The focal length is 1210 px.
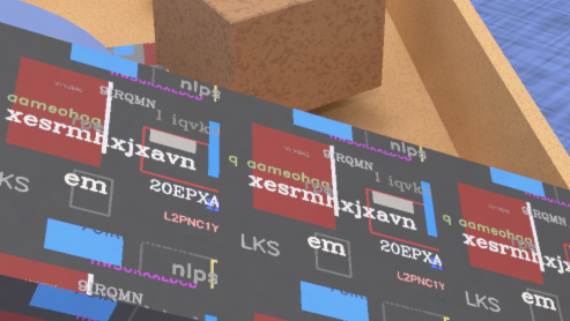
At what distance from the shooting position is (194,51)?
1.845ft

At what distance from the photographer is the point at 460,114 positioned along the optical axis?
54.7 centimetres

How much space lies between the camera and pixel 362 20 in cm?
55.8

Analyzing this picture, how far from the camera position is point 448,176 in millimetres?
287

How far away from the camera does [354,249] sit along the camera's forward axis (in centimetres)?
25.7

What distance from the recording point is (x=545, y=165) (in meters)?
0.427

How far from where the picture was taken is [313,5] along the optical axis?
0.538 meters

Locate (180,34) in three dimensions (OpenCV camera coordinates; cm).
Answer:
(-4.9, -6.0, 57.0)

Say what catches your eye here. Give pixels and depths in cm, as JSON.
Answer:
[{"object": "box", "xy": [212, 286], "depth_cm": 23.4}]

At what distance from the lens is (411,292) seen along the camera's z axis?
0.256 m

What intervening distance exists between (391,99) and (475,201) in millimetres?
328

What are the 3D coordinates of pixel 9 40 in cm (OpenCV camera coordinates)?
(-5.8, -2.5, 25.6)
